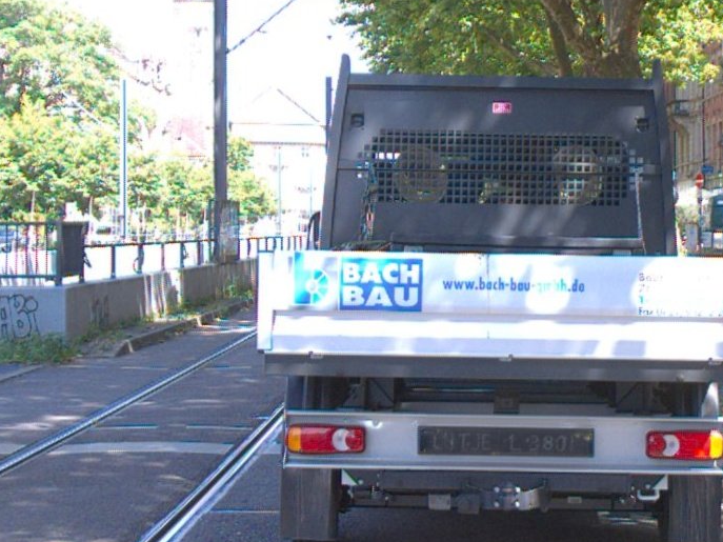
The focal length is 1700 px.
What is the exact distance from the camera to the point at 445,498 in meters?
8.04

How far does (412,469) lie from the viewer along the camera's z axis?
23.6ft

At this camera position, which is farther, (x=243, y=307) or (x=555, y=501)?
(x=243, y=307)

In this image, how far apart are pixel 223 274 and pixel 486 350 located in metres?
27.3

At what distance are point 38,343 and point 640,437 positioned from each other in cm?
1315

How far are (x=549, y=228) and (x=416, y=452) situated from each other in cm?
228

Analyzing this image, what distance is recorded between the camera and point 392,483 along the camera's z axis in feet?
23.5

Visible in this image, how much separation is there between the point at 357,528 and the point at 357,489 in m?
1.39

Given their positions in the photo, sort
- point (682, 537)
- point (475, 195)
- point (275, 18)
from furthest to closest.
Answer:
point (275, 18), point (475, 195), point (682, 537)

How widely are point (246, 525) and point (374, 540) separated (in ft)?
2.60

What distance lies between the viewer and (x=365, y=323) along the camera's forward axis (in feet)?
22.4

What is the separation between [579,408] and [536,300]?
1362mm

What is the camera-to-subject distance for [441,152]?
363 inches

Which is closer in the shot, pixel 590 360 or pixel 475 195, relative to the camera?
pixel 590 360

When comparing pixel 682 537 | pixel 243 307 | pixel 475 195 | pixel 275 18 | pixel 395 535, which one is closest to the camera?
pixel 682 537

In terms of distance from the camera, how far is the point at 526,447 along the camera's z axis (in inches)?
287

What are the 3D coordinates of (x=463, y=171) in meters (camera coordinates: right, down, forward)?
(0.56, -0.52, 9.20)

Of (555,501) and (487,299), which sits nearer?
(487,299)

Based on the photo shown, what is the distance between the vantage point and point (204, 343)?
74.7ft

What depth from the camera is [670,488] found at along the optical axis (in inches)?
280

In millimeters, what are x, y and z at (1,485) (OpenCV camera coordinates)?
(-2106, 1201, 10218)

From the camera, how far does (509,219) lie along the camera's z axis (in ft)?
30.2

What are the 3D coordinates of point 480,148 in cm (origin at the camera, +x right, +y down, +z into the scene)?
(65, -63, 915)
